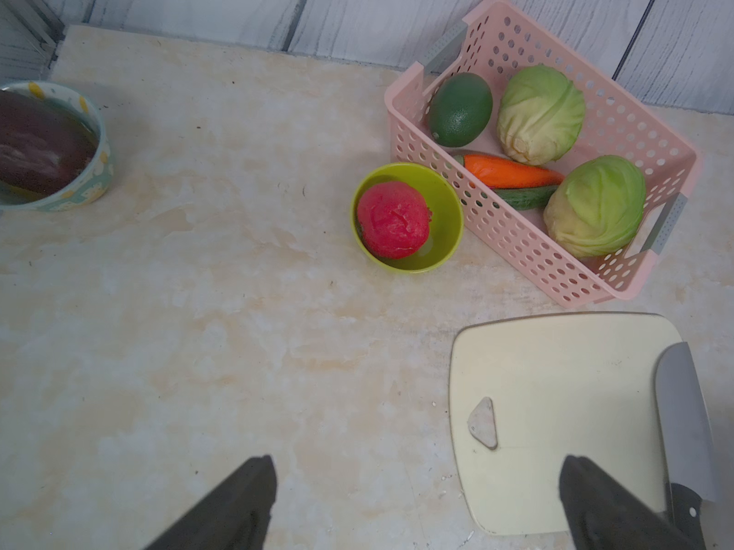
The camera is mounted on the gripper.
Along the direction of approach, how far does the red tomato-like ball at column 393, row 212 lie ahead of the tips (inches)? Answer in JSON. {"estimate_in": 8.4}
What's the lateral misalignment of the green bowl at column 445, row 226 relative to the jaws (inches)? Answer in JSON. Use signs: + is right. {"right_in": 1.6}
please estimate depth for the green bowl at column 445, row 226
Measure in inches. Answer in JSON. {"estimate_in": 12.6}
how far ahead along the gripper direction is the knife at column 684, row 420
Measure in inches. Answer in JSON. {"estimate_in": 6.9}
how far left right up down to get on the red tomato-like ball at column 393, row 212
Measure in inches. Answer in JSON. Use signs: + is right and up. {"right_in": -0.5, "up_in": 0.8}
